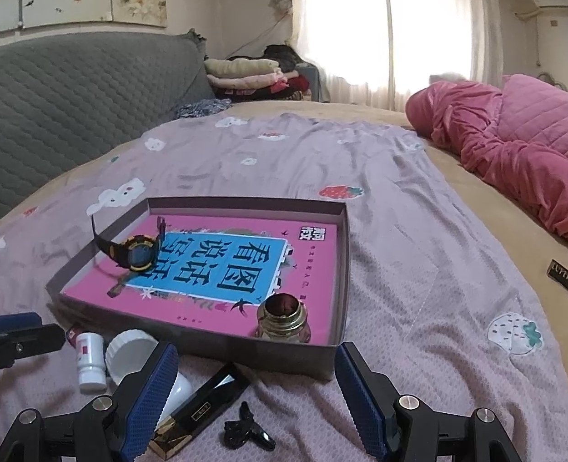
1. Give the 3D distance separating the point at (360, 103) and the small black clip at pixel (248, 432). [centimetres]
294.6 cm.
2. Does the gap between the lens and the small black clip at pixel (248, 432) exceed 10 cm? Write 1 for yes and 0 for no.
1
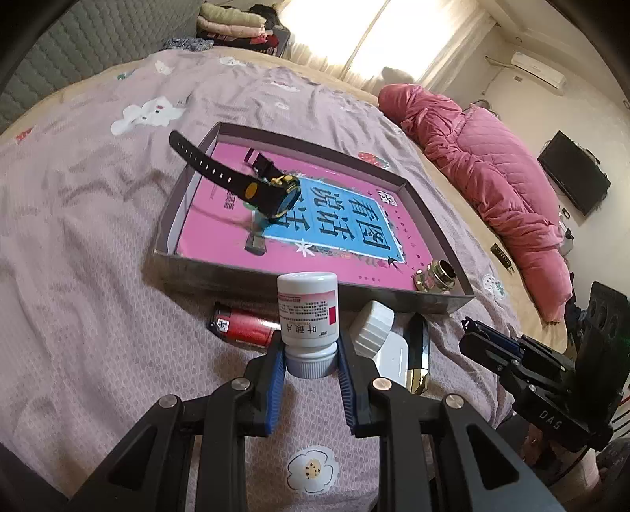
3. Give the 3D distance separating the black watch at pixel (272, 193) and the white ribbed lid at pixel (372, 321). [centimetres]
12.3 cm.
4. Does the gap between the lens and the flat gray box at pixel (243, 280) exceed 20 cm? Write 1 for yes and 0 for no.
0
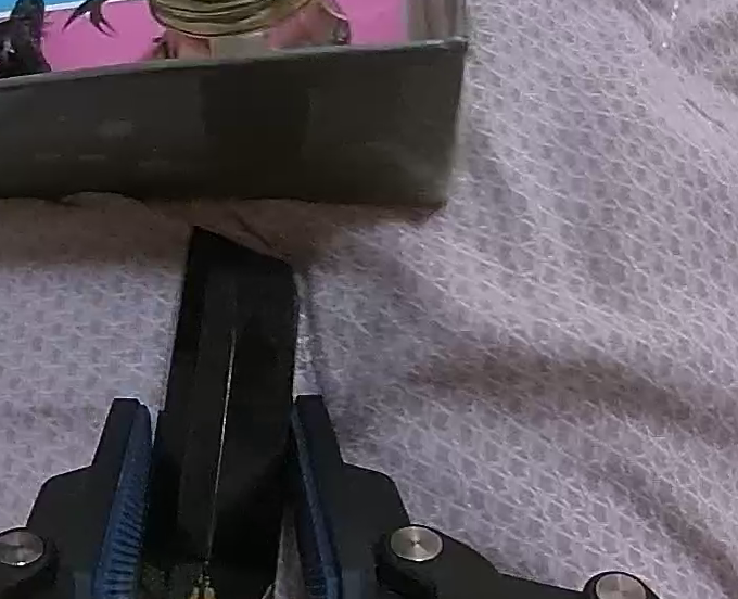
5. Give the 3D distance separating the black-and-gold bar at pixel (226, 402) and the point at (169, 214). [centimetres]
4.4 cm.
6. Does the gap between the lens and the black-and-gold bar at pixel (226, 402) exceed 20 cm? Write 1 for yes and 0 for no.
0
